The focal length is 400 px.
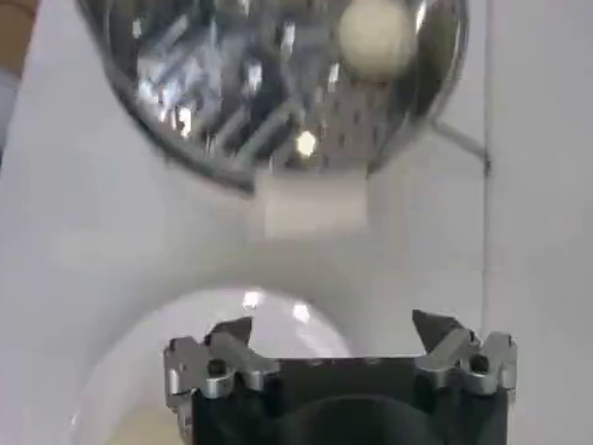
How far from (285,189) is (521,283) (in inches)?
16.44

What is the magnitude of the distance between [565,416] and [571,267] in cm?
20.3

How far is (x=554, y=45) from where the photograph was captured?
1.999ft

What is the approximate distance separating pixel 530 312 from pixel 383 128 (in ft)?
1.17

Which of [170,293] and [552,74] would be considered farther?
[552,74]

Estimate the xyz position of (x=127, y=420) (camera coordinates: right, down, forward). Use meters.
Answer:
(-0.174, 0.204, 0.408)

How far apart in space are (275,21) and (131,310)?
1.087 feet

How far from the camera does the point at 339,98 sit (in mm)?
364

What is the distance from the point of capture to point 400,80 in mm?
369

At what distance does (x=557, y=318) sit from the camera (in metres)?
0.53

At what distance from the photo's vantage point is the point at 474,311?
1.669 ft

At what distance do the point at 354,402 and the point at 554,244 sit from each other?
0.57m

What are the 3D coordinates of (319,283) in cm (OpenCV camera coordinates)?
(2.8, 7.4, 47.9)

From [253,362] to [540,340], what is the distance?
53.2 cm

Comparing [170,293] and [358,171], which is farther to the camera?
[170,293]

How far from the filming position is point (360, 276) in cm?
49.0

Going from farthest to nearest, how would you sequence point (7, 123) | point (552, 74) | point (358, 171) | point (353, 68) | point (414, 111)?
point (7, 123) → point (552, 74) → point (353, 68) → point (414, 111) → point (358, 171)

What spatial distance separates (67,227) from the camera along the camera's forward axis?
0.44 metres

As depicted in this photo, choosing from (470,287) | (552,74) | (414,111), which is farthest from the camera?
(552,74)

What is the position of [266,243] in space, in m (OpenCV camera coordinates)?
(-0.036, 0.025, 0.477)

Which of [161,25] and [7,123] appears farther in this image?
[7,123]

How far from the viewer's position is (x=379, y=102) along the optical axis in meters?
0.37

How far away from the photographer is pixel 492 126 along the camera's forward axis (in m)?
0.56
